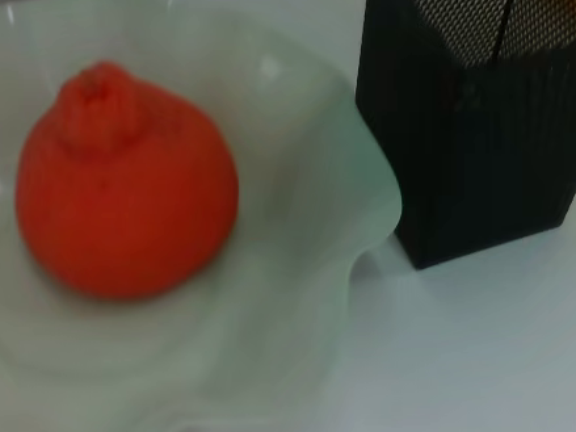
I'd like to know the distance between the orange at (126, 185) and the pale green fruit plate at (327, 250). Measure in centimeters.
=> 7.3
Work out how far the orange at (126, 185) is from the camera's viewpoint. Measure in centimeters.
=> 26.7
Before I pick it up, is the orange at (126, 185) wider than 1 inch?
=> Yes.
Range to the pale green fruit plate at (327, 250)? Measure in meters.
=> 0.284
